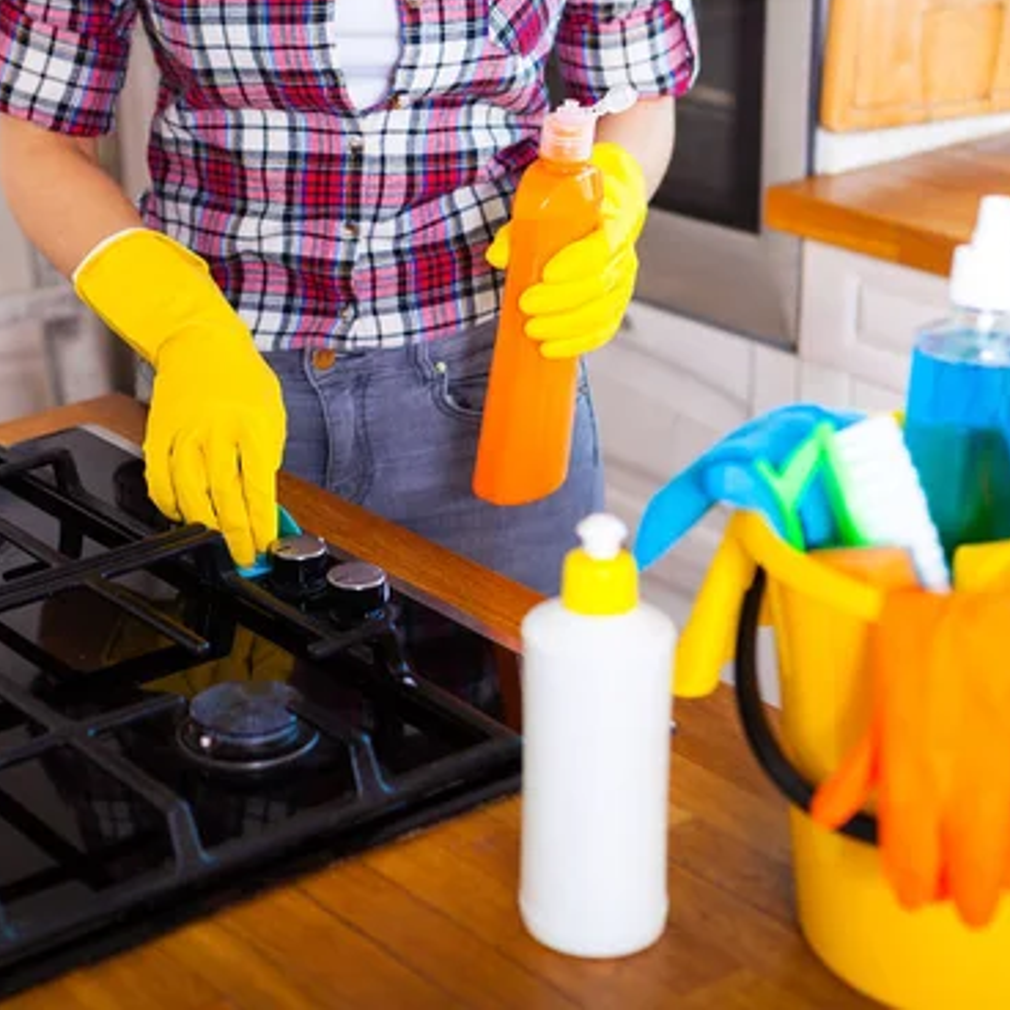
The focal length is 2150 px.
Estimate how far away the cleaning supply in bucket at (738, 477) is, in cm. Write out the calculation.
Edges: (632, 550), (853, 524)
Physical size ≈ 9.5 cm
Apparent size = √((853 − 632)² + (550 − 524)²) = 223 px
Distance = focal length × physical size ÷ apparent size = 2150 × 9.5 ÷ 223 = 91.6 cm
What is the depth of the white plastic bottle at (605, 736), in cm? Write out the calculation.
Edges: (600, 512), (594, 960)
Physical size ≈ 19.2 cm
Apparent size = √((600 − 594)² + (960 − 512)²) = 448 px
Distance = focal length × physical size ÷ apparent size = 2150 × 19.2 ÷ 448 = 92.1 cm
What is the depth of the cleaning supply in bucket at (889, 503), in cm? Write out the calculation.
Edges: (867, 416), (928, 589)
Physical size ≈ 7.6 cm
Apparent size = √((928 − 867)² + (589 − 416)²) = 183 px
Distance = focal length × physical size ÷ apparent size = 2150 × 7.6 ÷ 183 = 89.3 cm
